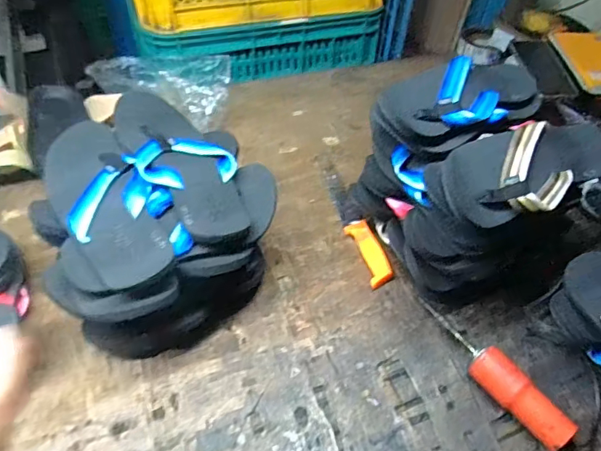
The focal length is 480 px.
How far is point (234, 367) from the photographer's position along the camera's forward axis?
0.588 m

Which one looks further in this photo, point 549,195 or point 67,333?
point 67,333

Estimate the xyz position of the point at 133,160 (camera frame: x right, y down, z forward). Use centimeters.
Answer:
(-19.2, -7.6, 58.5)

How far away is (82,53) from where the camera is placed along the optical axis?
2.234m

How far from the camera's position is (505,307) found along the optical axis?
0.625 meters

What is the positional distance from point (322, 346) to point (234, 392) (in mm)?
117

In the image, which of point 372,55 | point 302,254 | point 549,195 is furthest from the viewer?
point 372,55

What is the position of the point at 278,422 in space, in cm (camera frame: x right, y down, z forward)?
(-2.3, 22.0, 54.5)

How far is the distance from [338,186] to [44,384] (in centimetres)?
47.5

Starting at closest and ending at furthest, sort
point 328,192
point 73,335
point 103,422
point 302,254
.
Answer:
point 103,422 → point 73,335 → point 302,254 → point 328,192

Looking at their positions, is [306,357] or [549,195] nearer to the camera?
[549,195]

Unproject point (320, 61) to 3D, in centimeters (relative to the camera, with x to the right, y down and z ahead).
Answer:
(4.8, -37.0, 108.5)

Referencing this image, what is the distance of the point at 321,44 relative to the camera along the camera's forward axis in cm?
105.1

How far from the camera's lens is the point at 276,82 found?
1038 mm

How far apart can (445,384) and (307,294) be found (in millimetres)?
211

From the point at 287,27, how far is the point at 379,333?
67.7 centimetres

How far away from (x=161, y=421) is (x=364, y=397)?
0.228m

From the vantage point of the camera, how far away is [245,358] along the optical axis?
0.595 m

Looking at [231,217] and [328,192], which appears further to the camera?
[328,192]

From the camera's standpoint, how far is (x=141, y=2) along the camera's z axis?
89.9 cm

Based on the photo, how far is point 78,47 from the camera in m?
2.223

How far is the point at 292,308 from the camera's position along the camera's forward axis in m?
0.640

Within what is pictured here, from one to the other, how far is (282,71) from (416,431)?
800 millimetres
